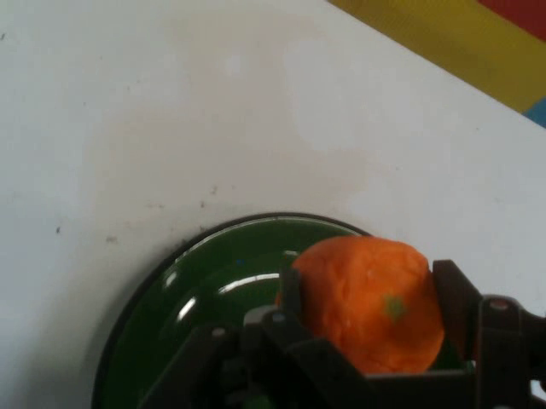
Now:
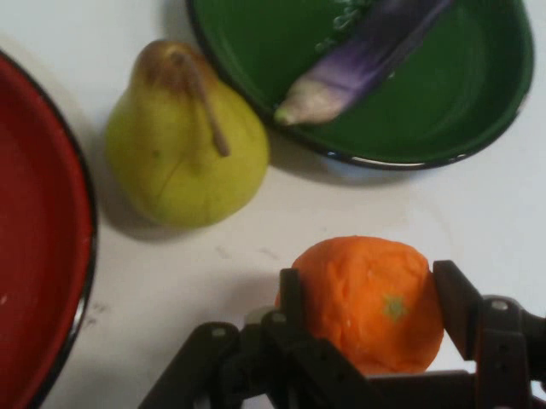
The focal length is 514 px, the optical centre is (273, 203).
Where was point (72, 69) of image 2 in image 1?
out of view
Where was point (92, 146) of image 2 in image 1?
out of view
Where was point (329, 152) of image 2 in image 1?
out of view
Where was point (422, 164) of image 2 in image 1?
out of view
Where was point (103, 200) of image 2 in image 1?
out of view
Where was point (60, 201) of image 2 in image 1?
out of view
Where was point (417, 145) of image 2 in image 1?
out of view
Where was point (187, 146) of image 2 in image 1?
out of view
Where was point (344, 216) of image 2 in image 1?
out of view
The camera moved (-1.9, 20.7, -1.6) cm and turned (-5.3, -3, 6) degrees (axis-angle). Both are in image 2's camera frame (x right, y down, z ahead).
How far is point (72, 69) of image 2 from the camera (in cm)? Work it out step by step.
In image 1: out of view, so can't triangulate
Depth: about 28.1 cm
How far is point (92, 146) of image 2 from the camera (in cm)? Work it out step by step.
In image 1: out of view, so can't triangulate
Depth: about 26.9 cm
